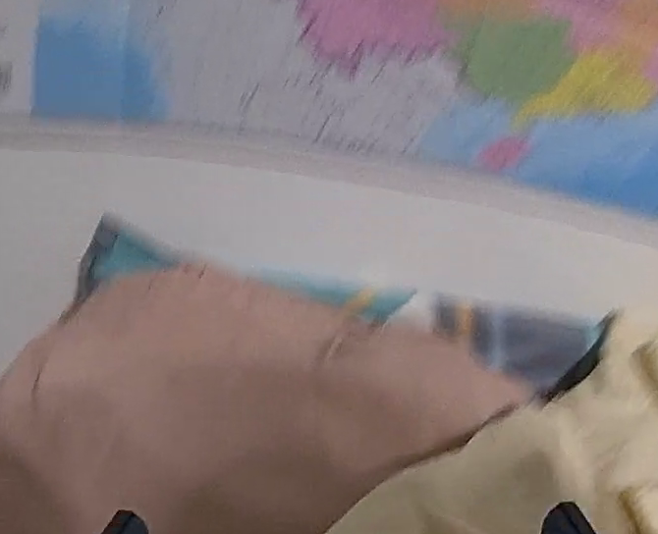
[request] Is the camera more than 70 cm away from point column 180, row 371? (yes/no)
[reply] No.
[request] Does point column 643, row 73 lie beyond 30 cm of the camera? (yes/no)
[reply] Yes.
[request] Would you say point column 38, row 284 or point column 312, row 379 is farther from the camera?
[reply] point column 38, row 284
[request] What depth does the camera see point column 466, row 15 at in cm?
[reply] 40.8
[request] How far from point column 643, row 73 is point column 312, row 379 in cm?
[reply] 35.2
